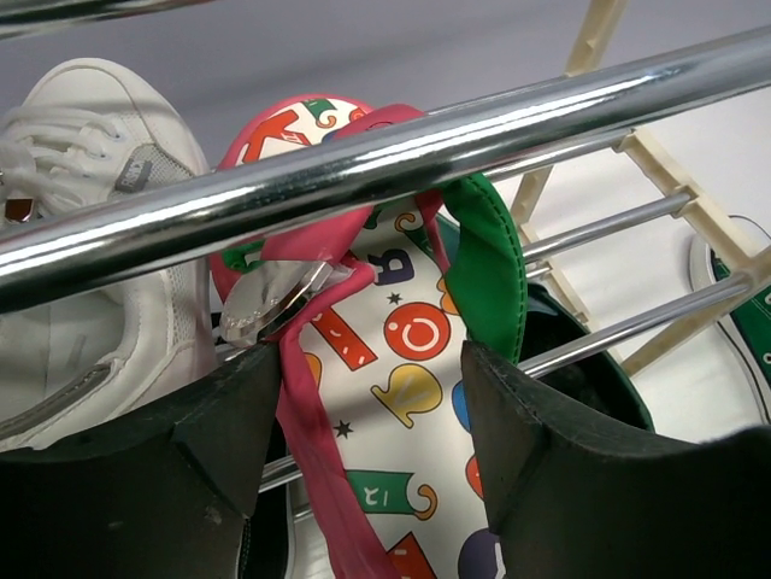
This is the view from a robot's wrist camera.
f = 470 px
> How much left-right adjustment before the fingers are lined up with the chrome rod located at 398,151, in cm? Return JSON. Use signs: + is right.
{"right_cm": 0.8}
